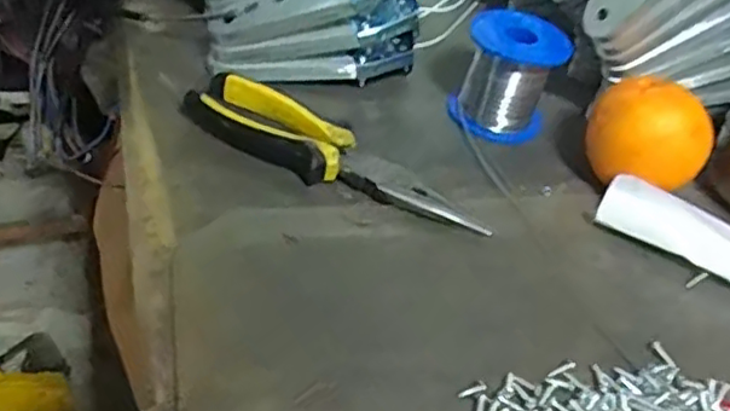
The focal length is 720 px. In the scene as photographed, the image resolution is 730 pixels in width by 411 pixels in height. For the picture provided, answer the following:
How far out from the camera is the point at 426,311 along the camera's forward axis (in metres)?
0.36

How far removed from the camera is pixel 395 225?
0.40 m

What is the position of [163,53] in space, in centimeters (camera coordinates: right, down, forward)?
(-14.3, -10.8, 50.5)

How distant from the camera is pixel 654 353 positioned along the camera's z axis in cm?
36.1

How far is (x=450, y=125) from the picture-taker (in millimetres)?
497

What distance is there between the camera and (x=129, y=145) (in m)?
0.42

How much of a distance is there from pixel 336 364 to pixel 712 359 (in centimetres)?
19.2

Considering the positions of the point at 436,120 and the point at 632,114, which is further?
the point at 436,120

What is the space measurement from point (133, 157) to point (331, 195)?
0.12 metres

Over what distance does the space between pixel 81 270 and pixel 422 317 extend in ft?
3.37

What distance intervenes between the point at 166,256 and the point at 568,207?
0.24 metres

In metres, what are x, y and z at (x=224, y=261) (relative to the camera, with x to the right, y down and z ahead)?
(-0.071, 0.028, 0.358)

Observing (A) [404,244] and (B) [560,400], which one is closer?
(B) [560,400]

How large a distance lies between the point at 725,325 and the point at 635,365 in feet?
0.22

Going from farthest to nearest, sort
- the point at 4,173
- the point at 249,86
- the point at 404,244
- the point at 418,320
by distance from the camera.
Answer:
1. the point at 4,173
2. the point at 249,86
3. the point at 404,244
4. the point at 418,320

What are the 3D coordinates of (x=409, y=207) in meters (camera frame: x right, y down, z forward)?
(0.025, 0.001, 0.408)

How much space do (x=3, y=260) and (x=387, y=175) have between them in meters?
1.04

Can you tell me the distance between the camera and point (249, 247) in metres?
0.37

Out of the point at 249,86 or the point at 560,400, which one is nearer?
the point at 560,400

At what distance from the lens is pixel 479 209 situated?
424 millimetres

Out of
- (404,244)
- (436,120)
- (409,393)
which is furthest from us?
(436,120)

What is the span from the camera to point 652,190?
429 millimetres

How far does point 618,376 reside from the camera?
0.34 metres
